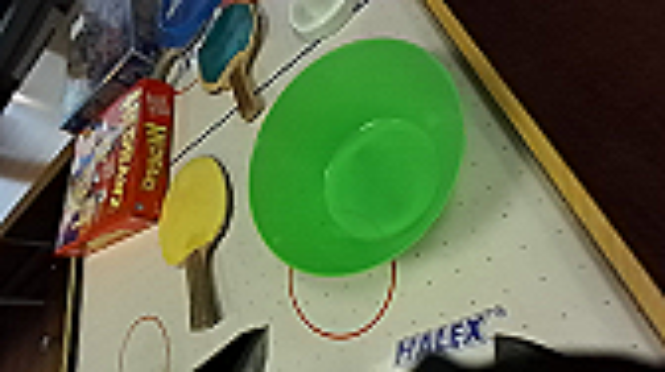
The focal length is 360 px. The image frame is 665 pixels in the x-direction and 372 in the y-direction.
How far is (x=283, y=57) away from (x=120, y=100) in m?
0.378

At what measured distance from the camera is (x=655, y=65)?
0.849 m

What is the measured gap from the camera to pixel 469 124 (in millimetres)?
310

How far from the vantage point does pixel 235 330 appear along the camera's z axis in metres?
0.412

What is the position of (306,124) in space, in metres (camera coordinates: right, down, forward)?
(-0.026, -0.064, 0.372)

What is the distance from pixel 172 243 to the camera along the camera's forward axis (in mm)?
531

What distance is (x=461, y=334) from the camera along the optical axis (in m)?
0.269

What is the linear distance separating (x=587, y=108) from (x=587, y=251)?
33.78 inches

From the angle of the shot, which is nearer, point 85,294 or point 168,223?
point 168,223

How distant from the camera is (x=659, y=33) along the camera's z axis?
86.4cm

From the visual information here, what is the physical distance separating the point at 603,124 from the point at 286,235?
916 millimetres

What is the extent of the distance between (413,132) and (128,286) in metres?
0.530

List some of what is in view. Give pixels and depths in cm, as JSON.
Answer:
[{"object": "wide bowl", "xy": [362, 156], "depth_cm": 36.9}]

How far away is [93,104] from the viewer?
0.755 m

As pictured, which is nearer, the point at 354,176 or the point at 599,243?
the point at 599,243

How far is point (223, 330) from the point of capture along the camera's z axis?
0.426 meters

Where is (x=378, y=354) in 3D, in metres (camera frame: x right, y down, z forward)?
(0.039, 0.143, 0.304)

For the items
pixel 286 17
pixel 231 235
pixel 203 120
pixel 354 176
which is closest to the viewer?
pixel 354 176
